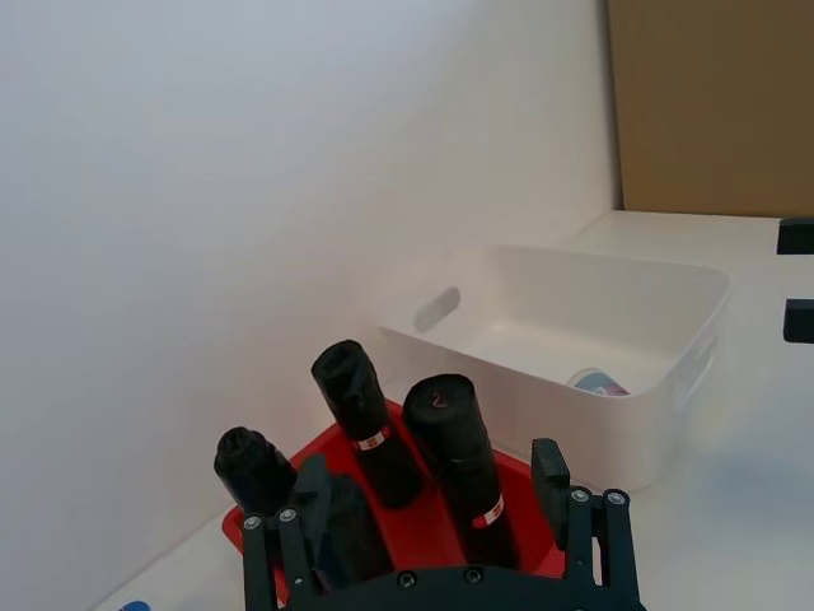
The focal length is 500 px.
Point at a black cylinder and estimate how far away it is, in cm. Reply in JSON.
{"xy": [344, 372], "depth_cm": 36.8}
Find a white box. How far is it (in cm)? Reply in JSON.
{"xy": [510, 317], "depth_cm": 64.1}
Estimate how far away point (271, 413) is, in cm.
52.4
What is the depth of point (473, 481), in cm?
30.9
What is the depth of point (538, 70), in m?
0.706
